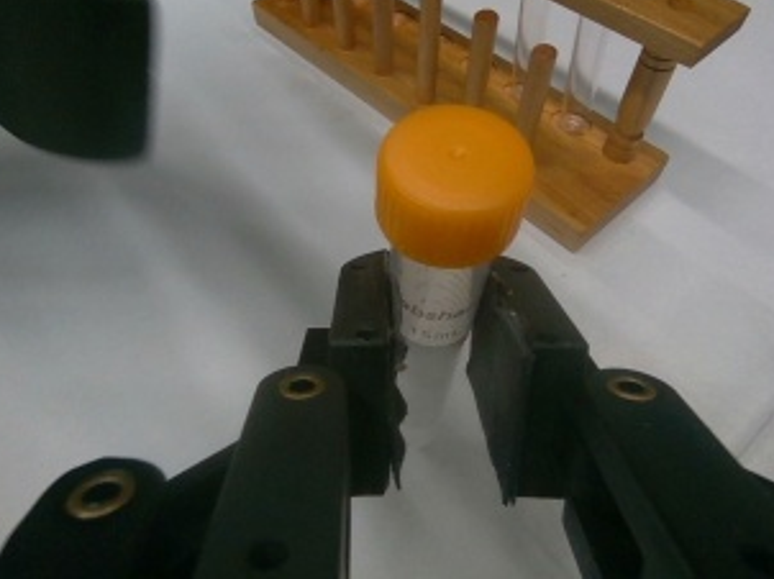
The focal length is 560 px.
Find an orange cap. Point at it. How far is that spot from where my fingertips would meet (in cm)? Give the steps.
Where the fingertips would meet: pixel (422, 303), depth ≈ 11.2 cm
Orange cap: pixel (457, 160), depth ≈ 5.8 cm
Ahead = object depth - fingertip depth = 5.8 - 11.2 = -5.4 cm
Right of the fingertips ≈ -0.1 cm
Down from the fingertips ≈ -1.8 cm
Distance = sqrt(ahead^2 + right^2 + down^2) = sqrt((-5.4)^2 + (-0.1)^2 + (-1.8)^2) = 5.7 cm
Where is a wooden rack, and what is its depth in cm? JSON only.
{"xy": [380, 44], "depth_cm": 27.5}
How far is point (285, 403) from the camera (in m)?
0.066
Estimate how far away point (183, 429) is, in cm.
19.6
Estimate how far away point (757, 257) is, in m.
0.238
